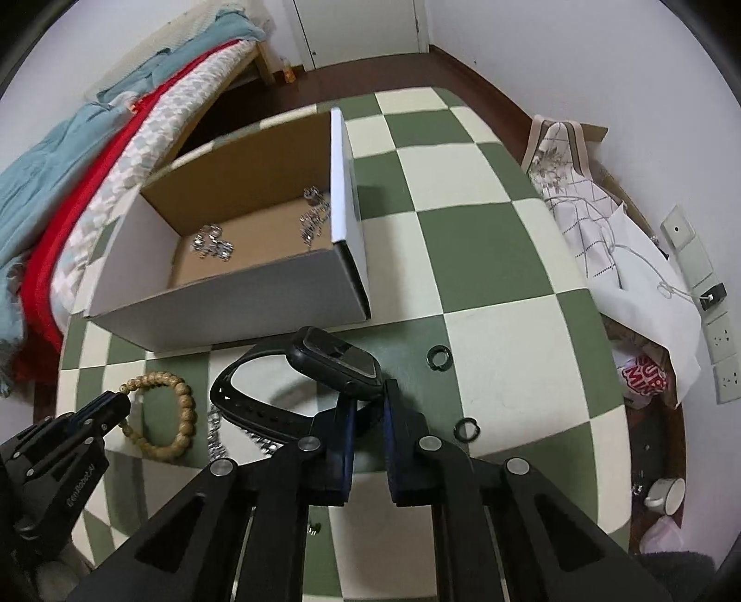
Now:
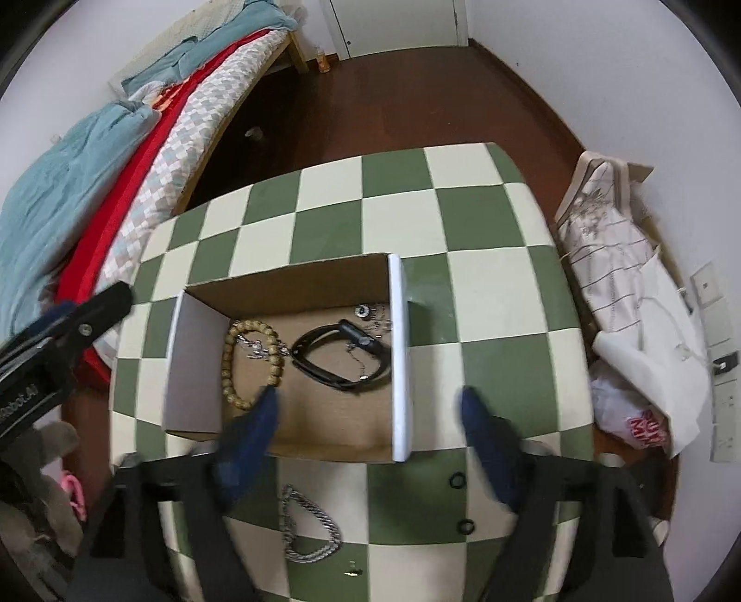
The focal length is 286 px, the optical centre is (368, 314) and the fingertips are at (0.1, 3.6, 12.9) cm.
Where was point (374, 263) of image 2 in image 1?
[317, 124]
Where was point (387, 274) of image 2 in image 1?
[329, 130]
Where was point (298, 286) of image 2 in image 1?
[244, 172]
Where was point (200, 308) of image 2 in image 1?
[149, 210]
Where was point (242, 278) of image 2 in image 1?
[190, 163]
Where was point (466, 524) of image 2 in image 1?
[466, 425]
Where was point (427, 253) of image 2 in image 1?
[376, 152]
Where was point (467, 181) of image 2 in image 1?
[414, 108]
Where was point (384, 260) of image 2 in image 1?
[327, 118]
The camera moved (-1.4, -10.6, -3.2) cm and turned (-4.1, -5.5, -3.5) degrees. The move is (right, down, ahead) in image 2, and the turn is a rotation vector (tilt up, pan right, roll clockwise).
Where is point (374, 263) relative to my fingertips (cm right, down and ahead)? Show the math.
Same point in image 1: (317, 124)
Lens distortion: too large to triangulate
Depth by eye ≈ 18.1 cm
Right of the camera = (x - centre x) × depth / focal length = (374 - 368) × 18.1 / 286 = 0.4 cm
Down from the camera = (y - centre y) × depth / focal length = (263 - 314) × 18.1 / 286 = -3.2 cm
Offset = (right, down, depth) - fingertips = (0.4, -3.2, 18.1) - (0.1, 3.6, 12.9) = (0.3, -6.8, 5.2) cm
Would the fingertips close on that exact spot? no
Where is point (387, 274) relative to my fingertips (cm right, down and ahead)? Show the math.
Same point in image 1: (329, 130)
Lens distortion: too large to triangulate
Depth by eye ≈ 19.3 cm
Right of the camera = (x - centre x) × depth / focal length = (387 - 368) × 19.3 / 286 = 1.3 cm
Down from the camera = (y - centre y) × depth / focal length = (274 - 314) × 19.3 / 286 = -2.7 cm
Offset = (right, down, depth) - fingertips = (1.3, -2.7, 19.3) - (0.1, 3.6, 12.9) = (1.2, -6.3, 6.4) cm
Would the fingertips close on that exact spot? no
